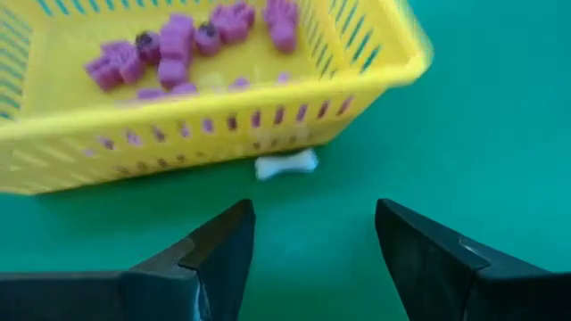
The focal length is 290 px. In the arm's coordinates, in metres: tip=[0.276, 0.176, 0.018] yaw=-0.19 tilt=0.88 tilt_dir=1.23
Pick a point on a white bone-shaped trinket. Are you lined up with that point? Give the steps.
White bone-shaped trinket: at (285, 165)
Going straight down, the gripper lands at: (306, 225)
Error right in the image ~ -0.010 m
Error up in the image ~ 0.026 m
Image right, in the arm's axes = (cos(yaw), sin(yaw)) = (cos(-0.19), sin(-0.19)) = (0.982, -0.189)
Image up, in the arm's axes = (-sin(yaw), cos(yaw)) = (0.189, 0.982)
Move = error right * image right + error up * image up = -0.010 * (0.982, -0.189) + 0.026 * (0.189, 0.982) = (-0.005, 0.027) m
New position = tip + move = (0.276, 0.176) + (-0.005, 0.027) = (0.271, 0.203) m
Distance to move = sqrt((-0.005)**2 + 0.027**2) = 0.027 m
Lined up (within 0.02 m)? 0.027 >= 0.02, so no
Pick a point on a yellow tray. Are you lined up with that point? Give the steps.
Yellow tray: at (375, 75)
Going straight down, the gripper lands at: (306, 225)
Error right in the image ~ 0.007 m
Error up in the image ~ 0.026 m
Image right, in the arm's axes = (cos(yaw), sin(yaw)) = (cos(-0.19), sin(-0.19)) = (0.982, -0.189)
Image up, in the arm's axes = (-sin(yaw), cos(yaw)) = (0.189, 0.982)
Move = error right * image right + error up * image up = 0.007 * (0.982, -0.189) + 0.026 * (0.189, 0.982) = (0.012, 0.024) m
New position = tip + move = (0.276, 0.176) + (0.012, 0.024) = (0.288, 0.200) m
Distance to move = sqrt(0.012**2 + 0.024**2) = 0.027 m
Lined up (within 0.02 m)? 0.027 >= 0.02, so no
